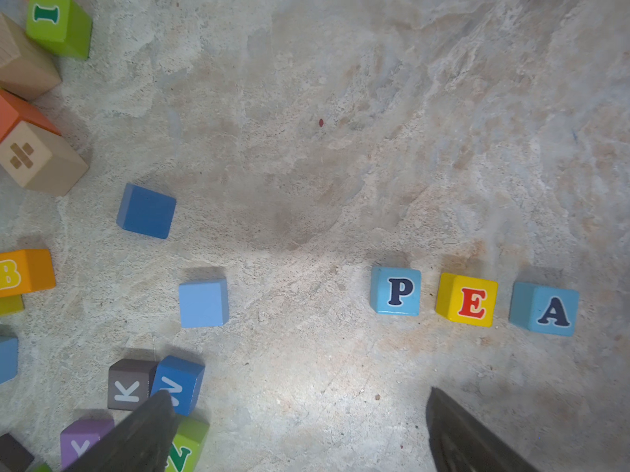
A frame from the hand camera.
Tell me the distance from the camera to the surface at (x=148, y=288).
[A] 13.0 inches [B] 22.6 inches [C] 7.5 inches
C
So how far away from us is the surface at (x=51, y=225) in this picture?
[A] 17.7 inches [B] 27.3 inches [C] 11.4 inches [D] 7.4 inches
D
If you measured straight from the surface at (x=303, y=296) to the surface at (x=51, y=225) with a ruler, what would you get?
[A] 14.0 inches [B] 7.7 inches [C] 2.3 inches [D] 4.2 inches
B
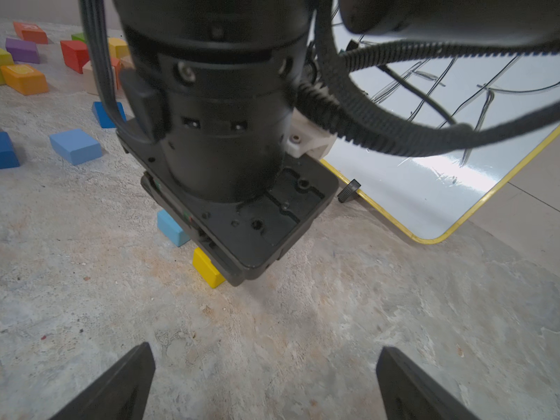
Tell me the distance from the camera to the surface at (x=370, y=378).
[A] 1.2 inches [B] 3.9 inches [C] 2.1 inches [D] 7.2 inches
D
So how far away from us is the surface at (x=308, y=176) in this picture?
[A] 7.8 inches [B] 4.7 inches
B
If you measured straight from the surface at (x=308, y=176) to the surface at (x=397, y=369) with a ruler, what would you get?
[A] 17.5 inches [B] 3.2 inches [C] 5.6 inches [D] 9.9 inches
B
